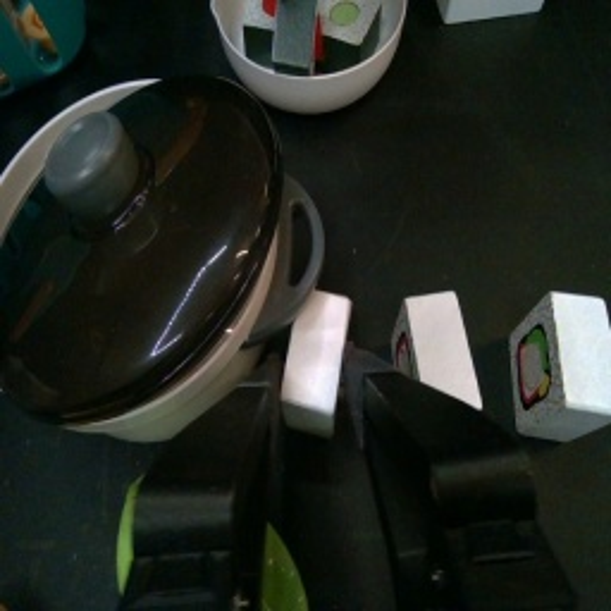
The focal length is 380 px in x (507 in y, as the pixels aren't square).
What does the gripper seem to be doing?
Grasping a white block

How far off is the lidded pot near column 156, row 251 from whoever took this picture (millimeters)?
116 millimeters, roughly.

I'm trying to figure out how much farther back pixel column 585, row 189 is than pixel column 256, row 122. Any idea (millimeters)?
73 millimeters farther.

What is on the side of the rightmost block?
It has a speckled gray side with a colorful rounded design in green, red and yellow.

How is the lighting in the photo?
The scene is dim, with a bright reflection on the dark lid.

